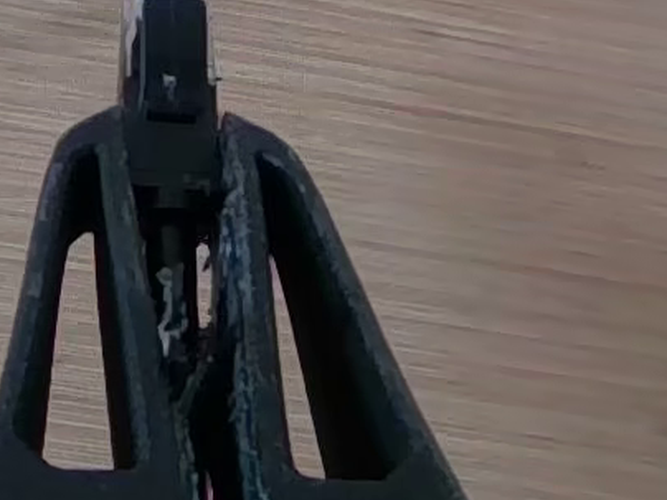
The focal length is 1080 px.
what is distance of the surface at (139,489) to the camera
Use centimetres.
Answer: 8.1 centimetres
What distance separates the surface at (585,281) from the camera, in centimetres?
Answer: 18.4 centimetres
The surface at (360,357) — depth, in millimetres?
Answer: 94 millimetres
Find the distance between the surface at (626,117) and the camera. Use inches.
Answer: 7.9 inches
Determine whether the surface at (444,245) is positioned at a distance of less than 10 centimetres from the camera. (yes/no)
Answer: no
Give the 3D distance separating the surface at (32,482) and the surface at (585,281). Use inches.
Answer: 4.8 inches
